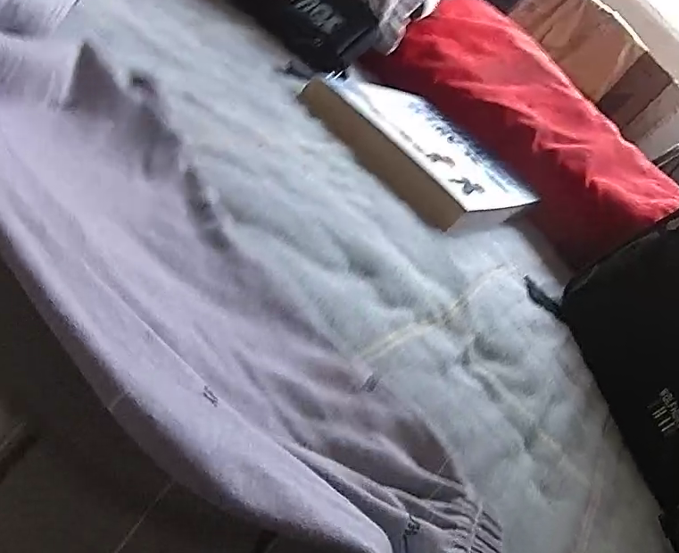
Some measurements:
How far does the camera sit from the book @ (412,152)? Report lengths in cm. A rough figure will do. It's 55 cm away.
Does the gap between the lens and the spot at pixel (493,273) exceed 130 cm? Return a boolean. False
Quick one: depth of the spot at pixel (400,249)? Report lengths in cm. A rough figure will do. Its depth is about 43 cm.
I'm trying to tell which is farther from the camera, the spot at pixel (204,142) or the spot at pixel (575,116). The spot at pixel (575,116) is more distant.
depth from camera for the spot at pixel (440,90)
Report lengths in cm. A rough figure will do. Roughly 79 cm from the viewpoint.
